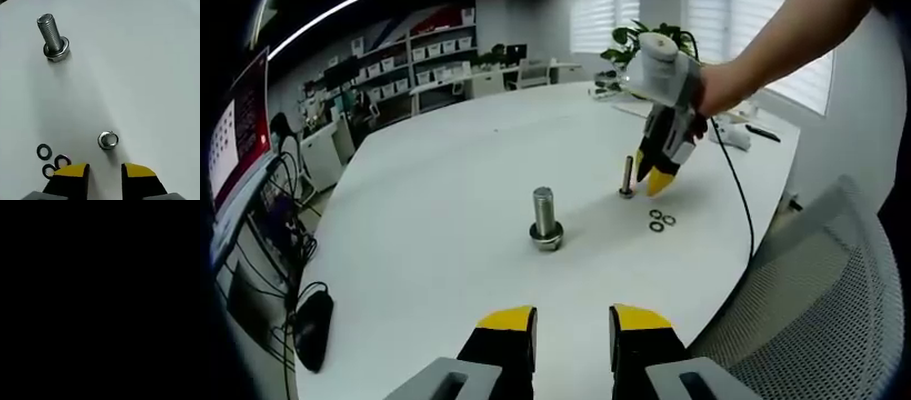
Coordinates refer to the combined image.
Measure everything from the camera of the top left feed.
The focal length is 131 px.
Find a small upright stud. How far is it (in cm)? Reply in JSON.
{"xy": [108, 140], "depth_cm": 13.9}
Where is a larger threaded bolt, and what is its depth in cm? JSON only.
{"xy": [50, 35], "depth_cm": 12.7}
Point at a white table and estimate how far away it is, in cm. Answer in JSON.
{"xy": [172, 71], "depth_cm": 16.4}
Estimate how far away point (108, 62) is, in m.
0.167
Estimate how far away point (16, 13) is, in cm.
22.1
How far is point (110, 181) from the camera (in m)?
0.128
